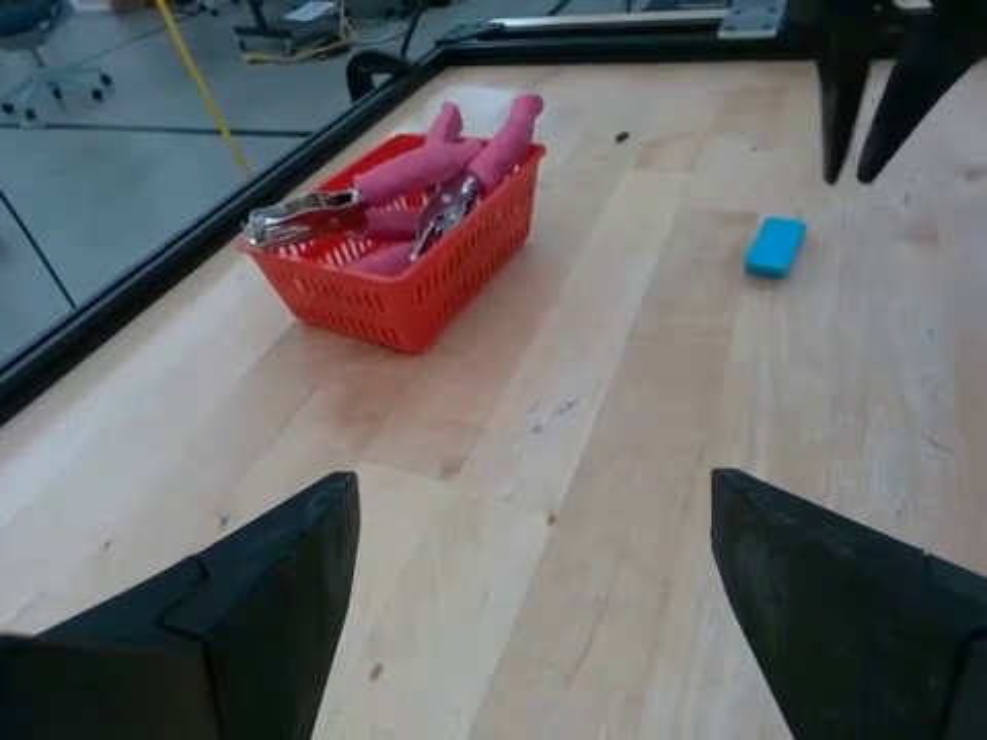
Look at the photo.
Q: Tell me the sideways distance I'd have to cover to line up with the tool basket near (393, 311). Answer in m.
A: Left 0.046 meters.
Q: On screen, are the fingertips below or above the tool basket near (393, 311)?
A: Below.
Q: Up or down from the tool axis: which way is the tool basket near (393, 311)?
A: Down.
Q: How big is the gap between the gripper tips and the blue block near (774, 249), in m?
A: 0.303 meters.
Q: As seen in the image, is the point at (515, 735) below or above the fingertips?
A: Below.
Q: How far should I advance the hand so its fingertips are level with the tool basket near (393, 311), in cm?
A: 21.6 centimeters.
